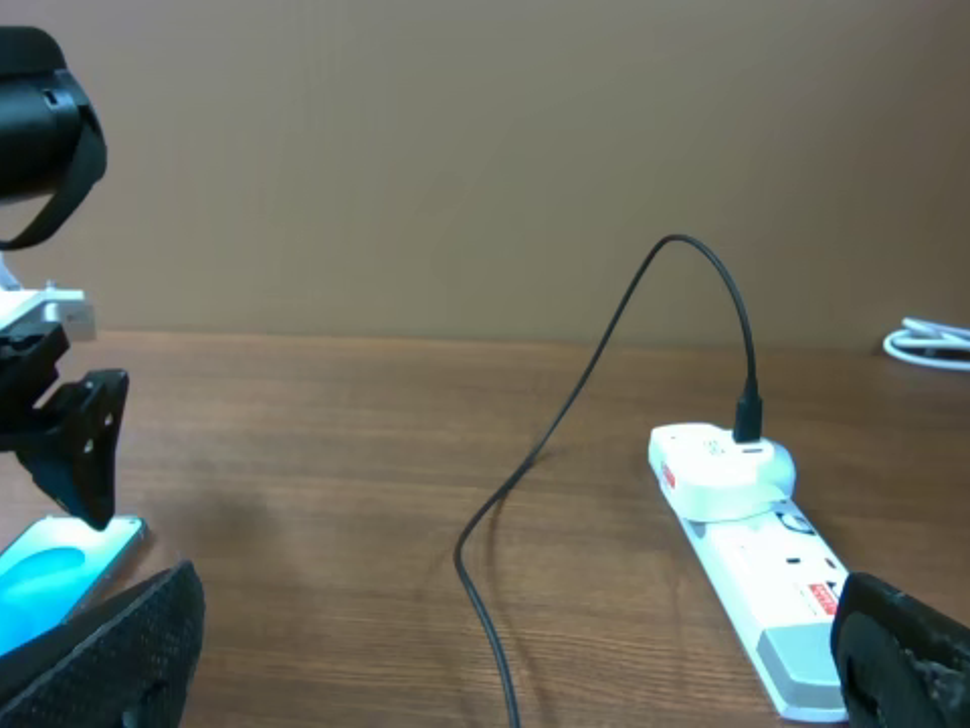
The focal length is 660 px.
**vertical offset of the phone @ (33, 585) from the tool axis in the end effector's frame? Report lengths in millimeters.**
Down by 172 mm

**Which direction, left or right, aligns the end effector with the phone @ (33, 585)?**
Left

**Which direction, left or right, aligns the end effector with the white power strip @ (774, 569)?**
Right

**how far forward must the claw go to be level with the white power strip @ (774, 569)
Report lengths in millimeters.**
184 mm

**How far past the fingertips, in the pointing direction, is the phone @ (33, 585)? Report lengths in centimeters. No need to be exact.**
18 cm

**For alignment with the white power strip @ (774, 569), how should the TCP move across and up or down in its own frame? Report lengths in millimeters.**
Right by 127 mm; down by 159 mm

